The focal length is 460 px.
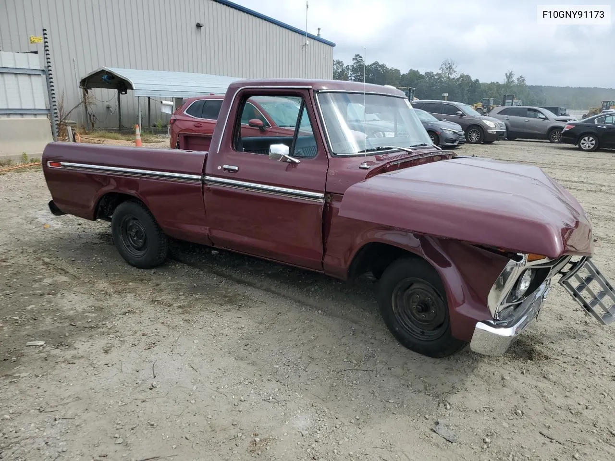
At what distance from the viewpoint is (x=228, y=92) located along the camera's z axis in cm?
411

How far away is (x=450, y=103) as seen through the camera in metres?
18.0

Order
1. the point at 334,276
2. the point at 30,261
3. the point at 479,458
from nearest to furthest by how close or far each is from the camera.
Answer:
1. the point at 479,458
2. the point at 334,276
3. the point at 30,261

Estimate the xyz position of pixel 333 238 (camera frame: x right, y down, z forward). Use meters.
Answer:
(0.20, 0.06, 3.49)

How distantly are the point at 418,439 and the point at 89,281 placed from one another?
3.48 meters

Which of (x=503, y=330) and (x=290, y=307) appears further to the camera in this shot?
(x=290, y=307)

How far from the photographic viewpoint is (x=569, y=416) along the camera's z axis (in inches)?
107

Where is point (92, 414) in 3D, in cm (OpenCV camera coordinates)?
(-126, 108, 269)

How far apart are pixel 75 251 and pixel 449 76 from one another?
10845 millimetres

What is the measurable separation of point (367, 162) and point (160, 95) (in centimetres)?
1471

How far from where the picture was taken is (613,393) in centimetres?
293

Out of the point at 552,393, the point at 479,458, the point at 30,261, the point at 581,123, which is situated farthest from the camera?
the point at 581,123

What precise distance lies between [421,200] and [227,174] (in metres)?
1.88

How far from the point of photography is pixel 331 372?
10.3 ft

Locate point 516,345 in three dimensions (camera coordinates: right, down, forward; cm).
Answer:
(158, 87, 347)

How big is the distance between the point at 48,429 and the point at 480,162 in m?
3.70

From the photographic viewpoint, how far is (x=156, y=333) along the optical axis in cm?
359

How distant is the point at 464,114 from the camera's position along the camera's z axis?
683 inches

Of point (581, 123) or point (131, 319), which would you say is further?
point (581, 123)

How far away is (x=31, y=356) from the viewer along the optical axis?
3.26 meters

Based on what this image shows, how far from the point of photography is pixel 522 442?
8.28 ft

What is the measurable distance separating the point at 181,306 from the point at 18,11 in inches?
641

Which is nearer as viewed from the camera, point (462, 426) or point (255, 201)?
point (462, 426)
